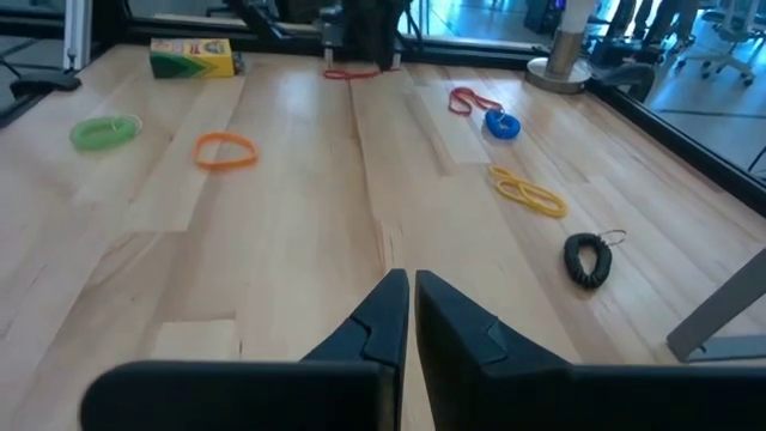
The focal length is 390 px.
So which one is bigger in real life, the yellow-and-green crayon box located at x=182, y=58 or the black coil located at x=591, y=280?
the yellow-and-green crayon box
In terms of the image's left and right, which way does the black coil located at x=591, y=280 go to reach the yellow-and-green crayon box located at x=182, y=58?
left
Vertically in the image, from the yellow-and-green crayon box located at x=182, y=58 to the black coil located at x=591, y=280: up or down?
down
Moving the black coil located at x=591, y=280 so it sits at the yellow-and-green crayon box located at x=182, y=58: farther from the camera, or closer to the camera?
farther
